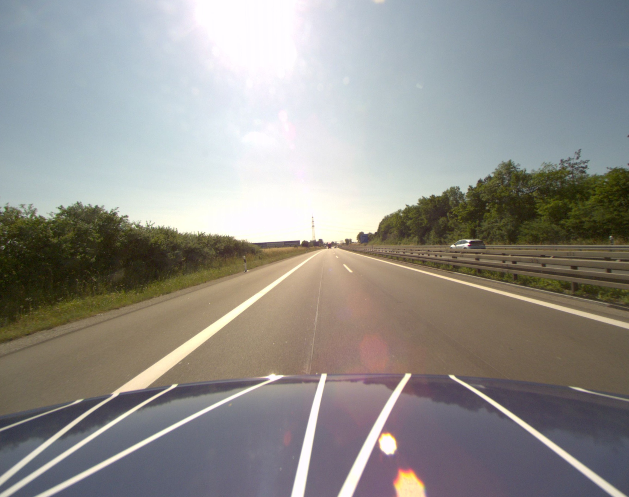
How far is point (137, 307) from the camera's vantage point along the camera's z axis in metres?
8.34

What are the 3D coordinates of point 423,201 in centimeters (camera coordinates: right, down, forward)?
(2948, -1253, 6593)

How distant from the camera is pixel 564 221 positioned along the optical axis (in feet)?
78.9

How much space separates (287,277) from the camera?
536 inches

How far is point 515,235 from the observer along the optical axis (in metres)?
31.8

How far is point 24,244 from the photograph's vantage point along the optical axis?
838 cm

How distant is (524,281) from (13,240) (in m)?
16.4

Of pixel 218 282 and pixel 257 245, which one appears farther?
pixel 257 245

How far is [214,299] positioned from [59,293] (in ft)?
16.8

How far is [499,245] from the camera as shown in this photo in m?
20.5

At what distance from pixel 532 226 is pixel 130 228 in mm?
38145

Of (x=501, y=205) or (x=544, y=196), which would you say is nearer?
(x=544, y=196)

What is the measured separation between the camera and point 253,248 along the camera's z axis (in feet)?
108

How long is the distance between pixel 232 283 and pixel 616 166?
35.0 meters

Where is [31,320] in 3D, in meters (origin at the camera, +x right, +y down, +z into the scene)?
(-7.34, 1.88, 6.77)

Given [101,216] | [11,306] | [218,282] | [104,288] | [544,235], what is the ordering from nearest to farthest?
[11,306] < [104,288] < [101,216] < [218,282] < [544,235]

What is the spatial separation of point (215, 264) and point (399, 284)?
14727 millimetres

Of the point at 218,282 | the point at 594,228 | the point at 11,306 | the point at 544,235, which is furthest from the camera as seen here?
the point at 544,235

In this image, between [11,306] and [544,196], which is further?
[544,196]

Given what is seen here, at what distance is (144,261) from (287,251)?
3902 centimetres

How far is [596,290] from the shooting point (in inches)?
205

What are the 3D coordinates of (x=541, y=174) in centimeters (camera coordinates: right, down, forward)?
(2696, -870, 2834)

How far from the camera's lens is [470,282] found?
31.4ft
